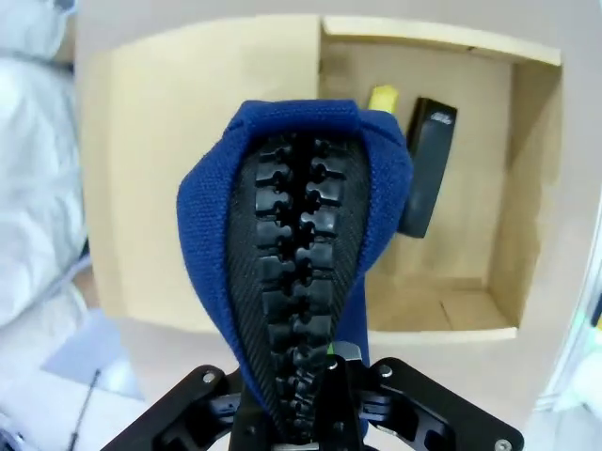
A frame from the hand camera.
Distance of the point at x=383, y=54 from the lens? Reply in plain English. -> The point at x=383, y=54 sits about 10.5 in away.
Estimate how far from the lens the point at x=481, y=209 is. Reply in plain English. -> It's 11.8 in away.
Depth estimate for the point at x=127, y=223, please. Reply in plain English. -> Estimated at 10.3 in.
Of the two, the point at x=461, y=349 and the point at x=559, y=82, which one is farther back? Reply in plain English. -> The point at x=461, y=349 sits farther back.
